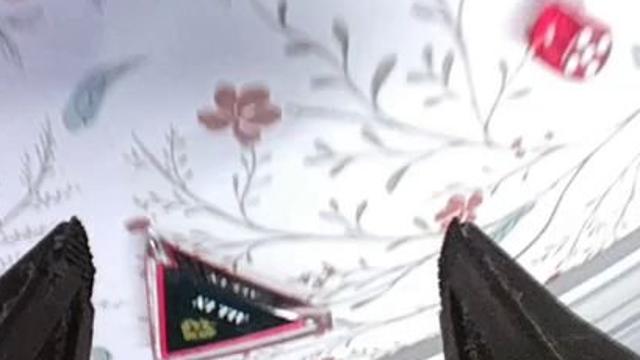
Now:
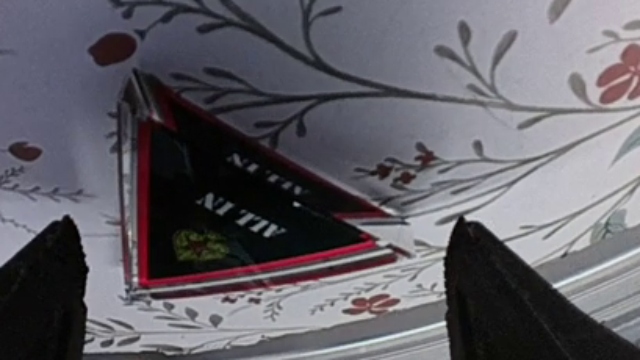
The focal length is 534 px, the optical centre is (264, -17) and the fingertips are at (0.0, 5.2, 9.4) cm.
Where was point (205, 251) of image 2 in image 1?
[201, 331]
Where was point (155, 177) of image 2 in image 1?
[167, 289]
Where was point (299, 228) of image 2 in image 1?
[258, 316]
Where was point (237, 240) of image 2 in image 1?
[220, 325]
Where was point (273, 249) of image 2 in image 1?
[243, 330]
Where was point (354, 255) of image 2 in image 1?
[294, 330]
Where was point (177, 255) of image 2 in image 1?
[184, 336]
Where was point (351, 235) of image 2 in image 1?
[288, 317]
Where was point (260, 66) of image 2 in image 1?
[220, 227]
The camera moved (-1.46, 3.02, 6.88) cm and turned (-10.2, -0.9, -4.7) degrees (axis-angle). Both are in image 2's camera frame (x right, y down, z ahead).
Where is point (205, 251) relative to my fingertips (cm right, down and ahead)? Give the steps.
Same point in image 1: (201, 331)
Lens distortion: too large to triangulate
Depth ≈ 9.8 cm
Right of the camera ≈ -1.2 cm
Down from the camera ≈ 5.4 cm
Offset = (right, down, depth) - fingertips = (-1.2, 5.4, 9.8) - (0.0, 5.2, 9.4) = (-1.2, 0.2, 0.4) cm
Between the fingers? yes
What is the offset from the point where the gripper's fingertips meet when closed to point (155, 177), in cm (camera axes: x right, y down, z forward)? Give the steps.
Same point in image 1: (167, 289)
Lens distortion: too large to triangulate
Depth ≈ 9.0 cm
Right of the camera ≈ -1.9 cm
Down from the camera ≈ 3.5 cm
Offset = (right, down, depth) - fingertips = (-1.9, 3.5, 9.0) - (0.0, 5.2, 9.4) = (-1.9, -1.7, -0.4) cm
Between the fingers? maybe
